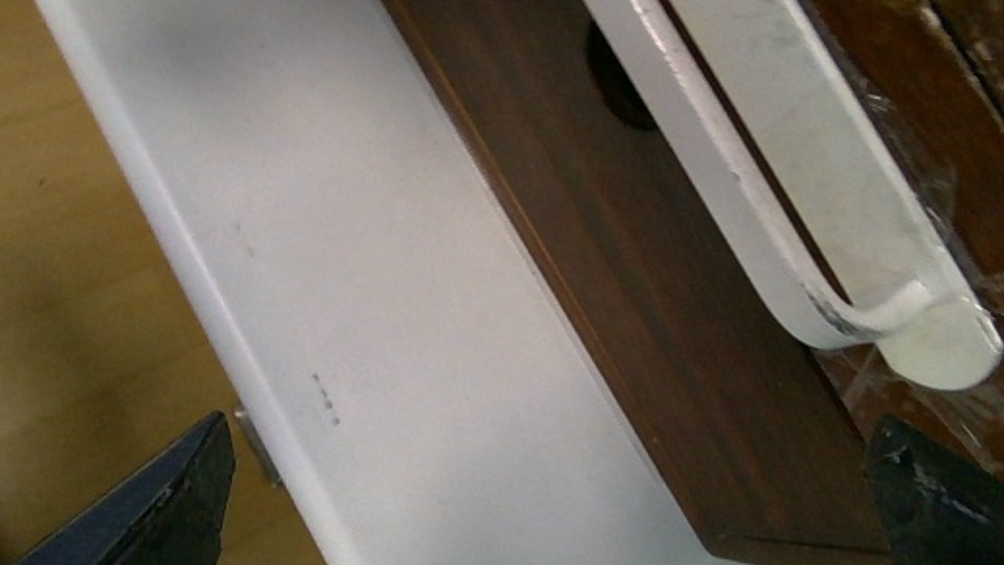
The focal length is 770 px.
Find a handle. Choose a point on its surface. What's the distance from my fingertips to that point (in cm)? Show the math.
Where the fingertips would meet: pixel (532, 435), depth ≈ 10.0 cm
Handle: pixel (912, 302), depth ≈ 17.1 cm
Ahead = object depth − fingertip depth = 17.1 − 10.0 = 7.1 cm
Right of the fingertips ≈ 9.0 cm
Down from the fingertips ≈ -1.4 cm
Distance = √(ahead² + right² + down²) = √(7.1² + 9.0² + (-1.4)²) = 11.5 cm
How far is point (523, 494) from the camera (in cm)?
30.5
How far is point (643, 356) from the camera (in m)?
0.293
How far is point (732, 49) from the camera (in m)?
0.187
